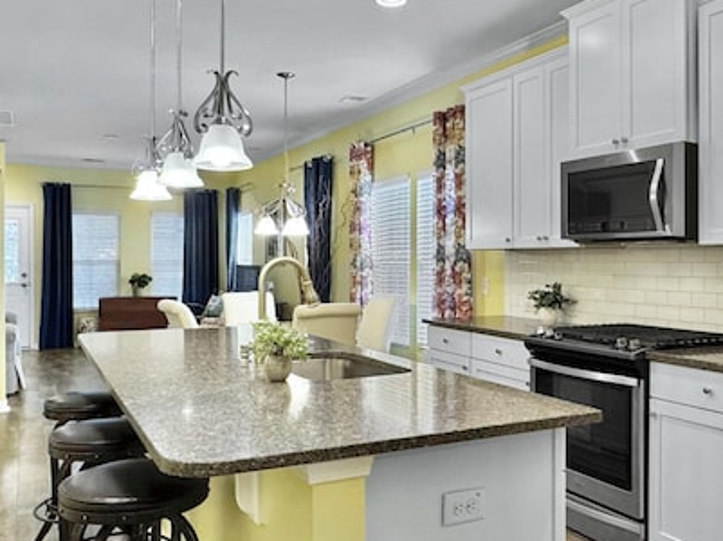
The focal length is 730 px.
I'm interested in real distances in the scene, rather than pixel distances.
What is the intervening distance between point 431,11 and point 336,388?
287 cm

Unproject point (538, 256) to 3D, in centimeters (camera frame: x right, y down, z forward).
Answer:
(117, -9, 473)

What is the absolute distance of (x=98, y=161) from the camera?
1079 cm

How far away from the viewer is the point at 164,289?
11748 millimetres

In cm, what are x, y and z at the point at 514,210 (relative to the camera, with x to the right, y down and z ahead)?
(96, -38, 449)

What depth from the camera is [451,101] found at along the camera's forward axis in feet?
18.4

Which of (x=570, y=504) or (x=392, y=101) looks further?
(x=392, y=101)

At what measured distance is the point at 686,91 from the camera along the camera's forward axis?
3167mm

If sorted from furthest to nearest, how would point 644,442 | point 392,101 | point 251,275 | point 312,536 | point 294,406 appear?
1. point 251,275
2. point 392,101
3. point 644,442
4. point 294,406
5. point 312,536

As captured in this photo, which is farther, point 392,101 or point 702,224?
point 392,101

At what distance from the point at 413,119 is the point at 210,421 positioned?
474 cm

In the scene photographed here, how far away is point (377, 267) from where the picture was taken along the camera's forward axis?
22.0 feet

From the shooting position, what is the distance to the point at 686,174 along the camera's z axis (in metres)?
3.16

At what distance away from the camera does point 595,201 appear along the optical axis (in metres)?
3.66

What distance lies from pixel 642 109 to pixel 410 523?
246 centimetres

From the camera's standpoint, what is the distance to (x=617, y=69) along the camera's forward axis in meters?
3.52

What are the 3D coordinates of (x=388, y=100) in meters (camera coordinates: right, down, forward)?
(0.25, -1.51, 6.46)

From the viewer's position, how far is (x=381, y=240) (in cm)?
668

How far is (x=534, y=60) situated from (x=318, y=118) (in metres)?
3.46

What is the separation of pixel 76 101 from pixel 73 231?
4723 mm

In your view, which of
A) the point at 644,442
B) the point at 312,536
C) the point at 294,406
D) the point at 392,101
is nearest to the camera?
the point at 312,536

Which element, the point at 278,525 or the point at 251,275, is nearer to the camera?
the point at 278,525

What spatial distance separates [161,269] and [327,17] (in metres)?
7.99
